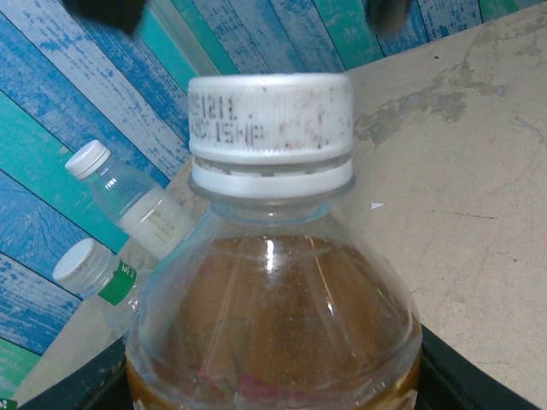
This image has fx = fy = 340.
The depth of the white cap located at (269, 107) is 5 centimetres.
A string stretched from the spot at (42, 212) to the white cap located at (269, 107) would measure 61 centimetres.
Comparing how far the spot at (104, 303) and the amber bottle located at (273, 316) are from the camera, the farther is the spot at (104, 303).
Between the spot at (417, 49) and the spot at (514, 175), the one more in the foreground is the spot at (514, 175).
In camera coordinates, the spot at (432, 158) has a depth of 35 centimetres.
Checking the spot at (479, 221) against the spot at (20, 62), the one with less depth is the spot at (479, 221).
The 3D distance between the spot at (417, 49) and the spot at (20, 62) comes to 64 centimetres.
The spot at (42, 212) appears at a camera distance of 54 centimetres.
